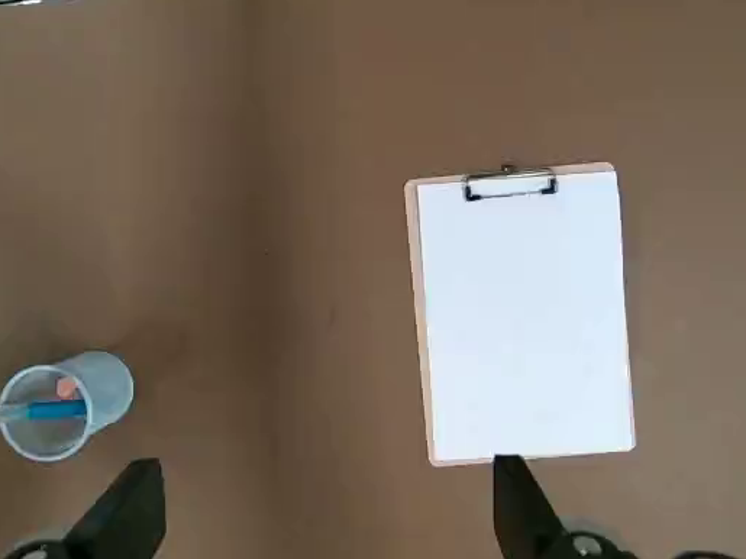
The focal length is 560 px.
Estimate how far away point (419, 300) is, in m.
0.602
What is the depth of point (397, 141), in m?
0.600
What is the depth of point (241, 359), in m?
0.610
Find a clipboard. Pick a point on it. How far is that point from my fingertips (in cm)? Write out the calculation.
Where the fingertips would meet: pixel (333, 459), depth ~ 15.6 cm
Clipboard: pixel (514, 246), depth ~ 59.7 cm
Forward = object depth - fingertip depth = 59.7 - 15.6 = 44.1 cm
Right of the fingertips ~ 16.9 cm
Down from the fingertips ~ -7.2 cm
Straight-line distance = sqrt(forward**2 + right**2 + down**2) = sqrt(44.1**2 + 16.9**2 + (-7.2)**2) = 47.8 cm
